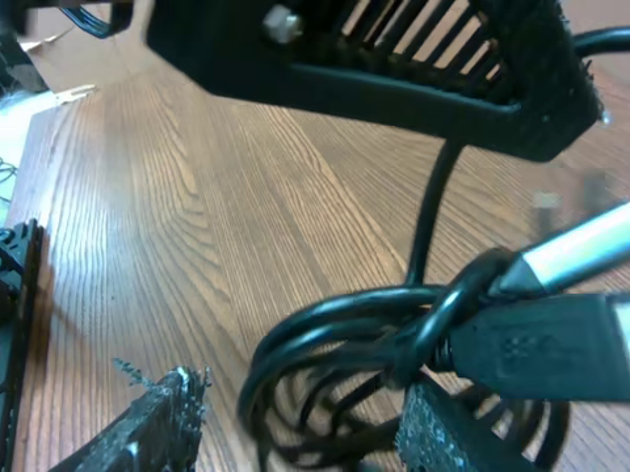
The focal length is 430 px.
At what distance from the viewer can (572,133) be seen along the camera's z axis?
0.089 meters

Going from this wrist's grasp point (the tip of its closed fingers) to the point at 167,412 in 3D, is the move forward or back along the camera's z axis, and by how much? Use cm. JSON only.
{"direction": "back", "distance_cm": 2.4}

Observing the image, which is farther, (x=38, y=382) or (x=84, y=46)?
(x=84, y=46)

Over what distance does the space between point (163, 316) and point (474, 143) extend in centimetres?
37.9

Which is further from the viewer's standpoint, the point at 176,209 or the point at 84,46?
the point at 84,46

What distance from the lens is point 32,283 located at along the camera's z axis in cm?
46.6

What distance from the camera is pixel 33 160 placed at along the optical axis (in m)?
0.686

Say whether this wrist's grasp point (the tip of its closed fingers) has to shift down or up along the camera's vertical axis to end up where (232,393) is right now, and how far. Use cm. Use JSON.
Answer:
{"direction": "down", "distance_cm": 9.3}

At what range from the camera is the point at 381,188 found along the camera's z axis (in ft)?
1.576

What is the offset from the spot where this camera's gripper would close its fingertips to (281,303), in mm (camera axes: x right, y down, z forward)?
(-29, 28, 301)

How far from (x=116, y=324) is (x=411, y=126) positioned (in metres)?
0.405

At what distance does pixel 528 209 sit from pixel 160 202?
424 millimetres

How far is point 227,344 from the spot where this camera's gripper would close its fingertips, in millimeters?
298

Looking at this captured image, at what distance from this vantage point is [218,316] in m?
0.399

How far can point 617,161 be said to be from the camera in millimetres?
444

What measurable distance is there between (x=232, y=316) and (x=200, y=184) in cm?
22.3

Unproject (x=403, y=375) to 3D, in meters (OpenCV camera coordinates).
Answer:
(0.022, 0.035, 0.107)

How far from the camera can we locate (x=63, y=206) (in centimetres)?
57.4

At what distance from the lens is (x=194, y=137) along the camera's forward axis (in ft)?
2.090

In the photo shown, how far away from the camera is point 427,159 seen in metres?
0.501

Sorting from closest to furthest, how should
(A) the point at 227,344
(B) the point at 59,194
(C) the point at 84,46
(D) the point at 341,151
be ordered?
(A) the point at 227,344
(D) the point at 341,151
(B) the point at 59,194
(C) the point at 84,46

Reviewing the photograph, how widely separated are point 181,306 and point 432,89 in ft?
1.235

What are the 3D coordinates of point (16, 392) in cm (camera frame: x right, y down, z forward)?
(-26.8, 14.1, 37.4)

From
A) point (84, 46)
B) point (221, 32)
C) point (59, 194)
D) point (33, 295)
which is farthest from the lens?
point (84, 46)

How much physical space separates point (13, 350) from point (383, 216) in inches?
14.94

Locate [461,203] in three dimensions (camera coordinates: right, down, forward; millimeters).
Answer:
(151, -33, 442)

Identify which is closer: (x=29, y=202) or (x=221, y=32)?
(x=221, y=32)
